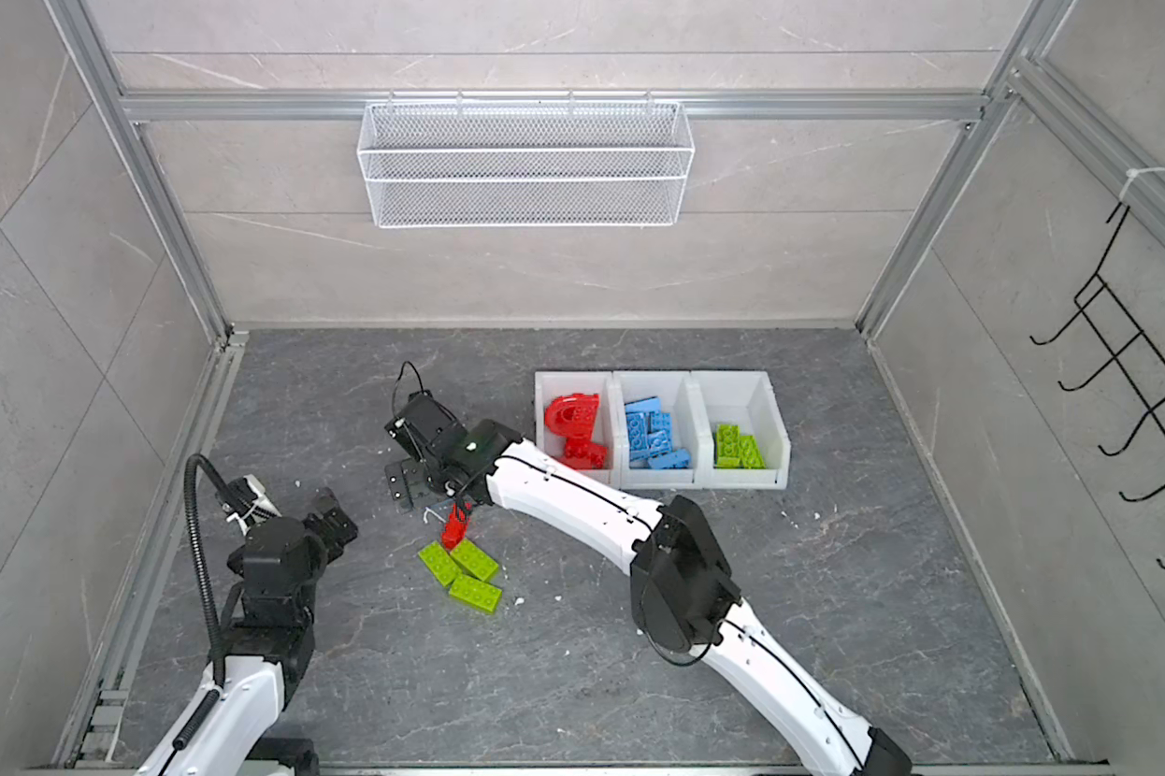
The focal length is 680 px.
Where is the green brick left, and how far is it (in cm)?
(439, 562), 93.5 cm
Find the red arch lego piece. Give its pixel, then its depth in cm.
(572, 415), 104.5 cm
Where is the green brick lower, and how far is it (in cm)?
(487, 597), 89.6 cm
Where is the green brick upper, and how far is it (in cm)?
(466, 553), 93.5 cm
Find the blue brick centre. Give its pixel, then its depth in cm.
(641, 439), 100.5 cm
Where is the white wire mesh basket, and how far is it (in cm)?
(625, 172), 89.9 cm
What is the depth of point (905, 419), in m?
1.166
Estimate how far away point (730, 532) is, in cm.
97.5
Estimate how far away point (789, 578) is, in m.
0.934
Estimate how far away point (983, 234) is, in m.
0.980
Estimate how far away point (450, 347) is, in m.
1.204
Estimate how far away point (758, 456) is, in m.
1.045
